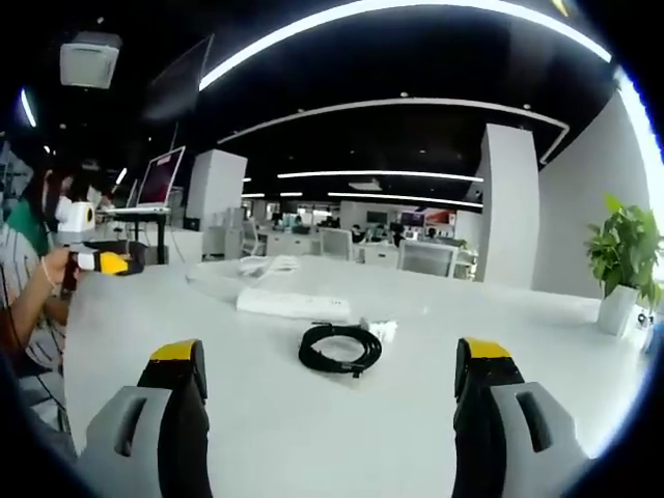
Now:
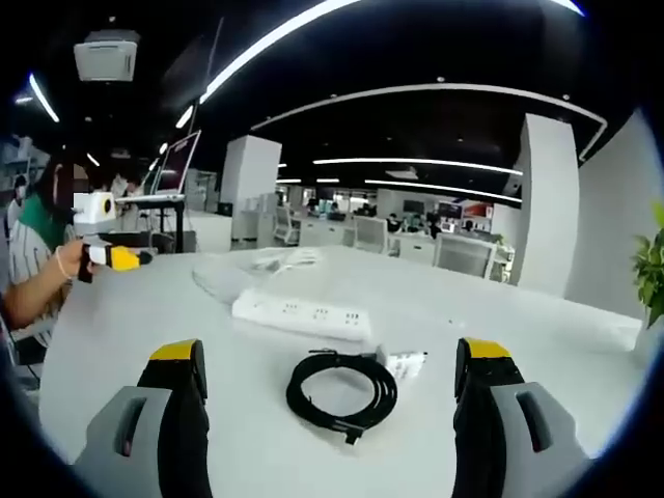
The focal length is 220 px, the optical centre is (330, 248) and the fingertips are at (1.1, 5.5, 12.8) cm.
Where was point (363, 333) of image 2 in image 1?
[344, 318]
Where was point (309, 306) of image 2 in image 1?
[300, 298]
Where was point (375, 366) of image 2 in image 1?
[361, 332]
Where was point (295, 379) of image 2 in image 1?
[305, 342]
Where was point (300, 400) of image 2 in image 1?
[313, 354]
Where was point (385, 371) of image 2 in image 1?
[369, 334]
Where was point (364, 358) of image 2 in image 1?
[352, 328]
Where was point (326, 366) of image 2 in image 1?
[325, 335]
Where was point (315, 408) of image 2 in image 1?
[324, 357]
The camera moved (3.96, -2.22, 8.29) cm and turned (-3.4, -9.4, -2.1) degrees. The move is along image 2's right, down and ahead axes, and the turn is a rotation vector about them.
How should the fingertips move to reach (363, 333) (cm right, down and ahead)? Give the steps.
Same point in image 1: (344, 318)
Lens distortion: too large to triangulate
Depth by eye ≈ 28.9 cm
Right of the camera ≈ 4.6 cm
Down from the camera ≈ 11.9 cm
From the fingertips = (right, down, depth) - fingertips = (4.6, 11.9, 28.9) - (1.1, 5.5, 12.8) = (3.5, 6.4, 16.1) cm
If I closed now, would that point be between the fingertips? no
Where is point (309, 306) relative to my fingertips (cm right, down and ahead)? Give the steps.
Same point in image 1: (300, 298)
Lens distortion: small
Without the rotation = (300, 298) rotated by (3.4, 9.4, 2.1) degrees = (335, 284)
Shift in x = 335 - 309 = 26 px
Pixels from centre = 335 - 330 = 5 px
Depth = (focal length · move right - pixels from centre · move ahead) / shift = (220 · 3.96 - 5 · 8.29) / 26 = (871.2 - 41.45) / 26 = 829.75 / 26 = 31.9 cm
Right of the camera ≈ -3.1 cm
Down from the camera ≈ 8.6 cm
From the fingertips = (right, down, depth) - fingertips = (-3.1, 8.6, 31.9) - (1.1, 5.5, 12.8) = (-4.2, 3.1, 19.1) cm
If I closed now, would that point be between the fingertips? no
